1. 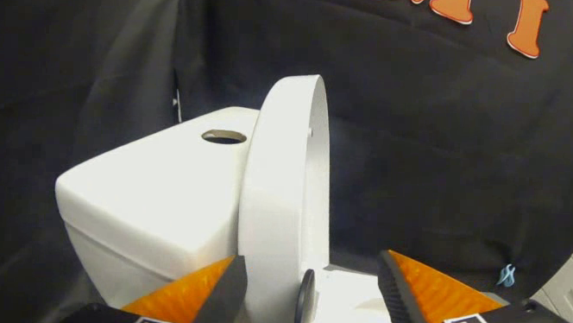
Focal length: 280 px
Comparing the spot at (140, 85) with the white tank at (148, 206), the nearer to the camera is the white tank at (148, 206).
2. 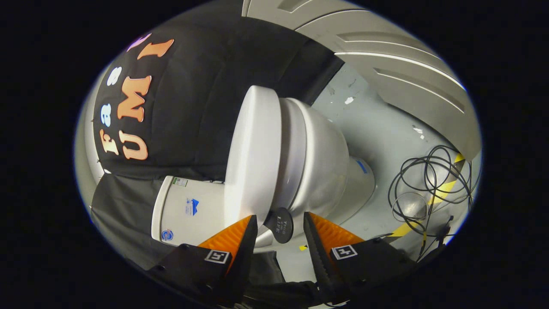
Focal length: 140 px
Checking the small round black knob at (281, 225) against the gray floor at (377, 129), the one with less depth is the small round black knob.
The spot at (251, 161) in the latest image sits 137 millimeters from the camera.
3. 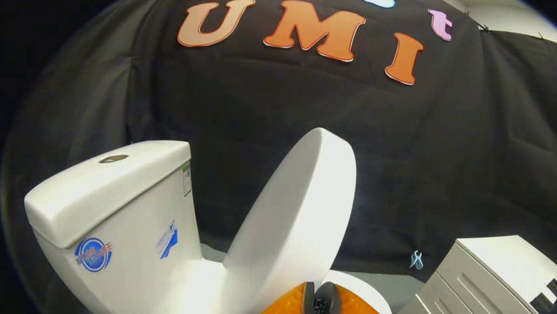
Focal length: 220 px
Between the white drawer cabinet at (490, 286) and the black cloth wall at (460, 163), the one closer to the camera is the white drawer cabinet.
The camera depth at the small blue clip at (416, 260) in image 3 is 1077 millimeters.
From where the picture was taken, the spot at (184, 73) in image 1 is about 1047 millimeters away.
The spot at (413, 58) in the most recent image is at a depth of 893 millimeters.
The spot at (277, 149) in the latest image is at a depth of 999 millimeters.
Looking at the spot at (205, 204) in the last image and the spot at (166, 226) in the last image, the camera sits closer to the spot at (166, 226) in the last image.
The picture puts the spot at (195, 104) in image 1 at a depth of 1128 millimeters.
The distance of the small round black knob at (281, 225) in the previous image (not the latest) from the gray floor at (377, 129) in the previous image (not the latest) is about 541 millimeters.
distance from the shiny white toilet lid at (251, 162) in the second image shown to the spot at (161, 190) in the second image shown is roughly 580 millimeters
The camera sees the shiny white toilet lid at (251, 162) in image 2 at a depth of 137 millimeters.
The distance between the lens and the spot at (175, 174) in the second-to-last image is 1139 millimeters.
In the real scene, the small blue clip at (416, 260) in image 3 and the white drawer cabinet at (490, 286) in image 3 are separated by 1040 millimeters, point to point.
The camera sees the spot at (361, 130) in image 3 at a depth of 978 millimeters.
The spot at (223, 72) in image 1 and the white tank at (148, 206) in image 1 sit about 987 millimeters from each other.
